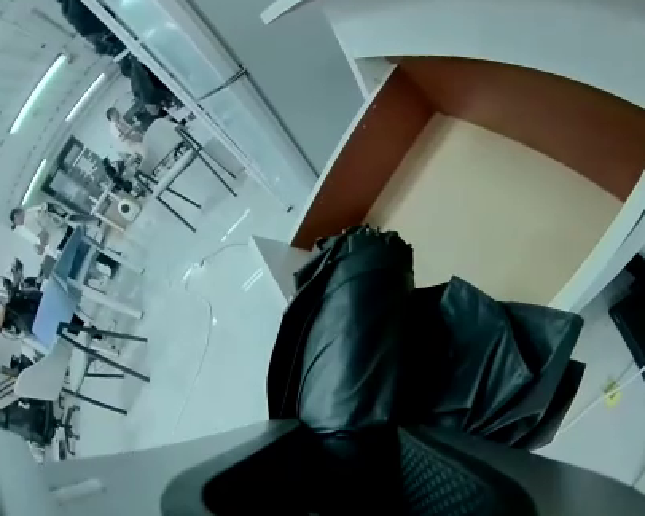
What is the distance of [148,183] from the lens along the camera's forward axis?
1.713 metres

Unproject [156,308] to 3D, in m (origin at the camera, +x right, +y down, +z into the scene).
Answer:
(-1.277, 0.333, 1.666)

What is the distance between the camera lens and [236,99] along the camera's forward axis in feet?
1.703

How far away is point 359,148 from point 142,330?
2.119 meters

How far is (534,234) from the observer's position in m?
0.192

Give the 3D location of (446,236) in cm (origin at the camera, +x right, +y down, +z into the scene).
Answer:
(14.5, -2.9, 26.4)

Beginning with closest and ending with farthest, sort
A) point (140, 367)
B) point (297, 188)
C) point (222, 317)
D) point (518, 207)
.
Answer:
1. point (518, 207)
2. point (297, 188)
3. point (222, 317)
4. point (140, 367)

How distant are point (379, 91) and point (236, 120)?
545mm

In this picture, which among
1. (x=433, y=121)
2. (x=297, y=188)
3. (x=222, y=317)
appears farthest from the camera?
(x=222, y=317)

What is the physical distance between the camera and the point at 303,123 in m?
0.613

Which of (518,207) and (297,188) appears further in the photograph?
(297,188)

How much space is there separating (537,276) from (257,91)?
24.90 inches

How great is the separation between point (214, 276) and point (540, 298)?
58.89 inches

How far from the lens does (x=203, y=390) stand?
0.988 m

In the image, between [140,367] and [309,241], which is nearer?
[309,241]

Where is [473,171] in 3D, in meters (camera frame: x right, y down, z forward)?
(0.177, -0.112, 0.256)

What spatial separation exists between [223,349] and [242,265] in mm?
455

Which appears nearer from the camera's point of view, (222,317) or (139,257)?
(222,317)

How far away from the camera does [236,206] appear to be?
67.26 inches

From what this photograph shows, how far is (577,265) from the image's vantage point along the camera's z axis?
6.08 inches

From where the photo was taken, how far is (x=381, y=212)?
1.135 feet

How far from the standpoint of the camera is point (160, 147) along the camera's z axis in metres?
1.713

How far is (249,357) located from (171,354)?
0.706m
